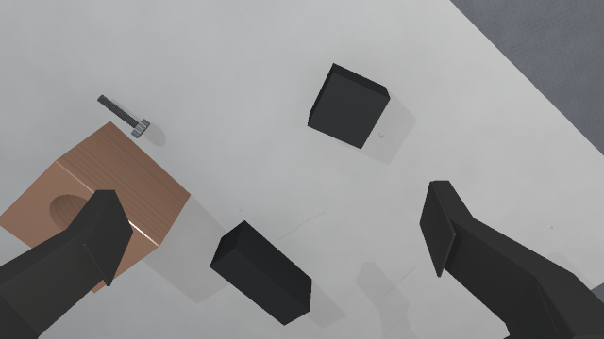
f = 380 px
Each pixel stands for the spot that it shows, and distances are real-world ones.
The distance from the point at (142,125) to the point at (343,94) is 11.9 centimetres.
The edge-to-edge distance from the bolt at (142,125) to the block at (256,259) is 8.7 centimetres.
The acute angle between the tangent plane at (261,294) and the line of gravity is 90°.
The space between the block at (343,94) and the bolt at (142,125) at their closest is 9.6 centimetres.
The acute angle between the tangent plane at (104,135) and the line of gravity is 0°.
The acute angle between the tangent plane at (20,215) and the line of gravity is 90°.
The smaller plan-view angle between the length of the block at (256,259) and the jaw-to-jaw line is 49°.
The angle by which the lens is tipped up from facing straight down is 29°.
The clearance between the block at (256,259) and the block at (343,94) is 9.1 centimetres.
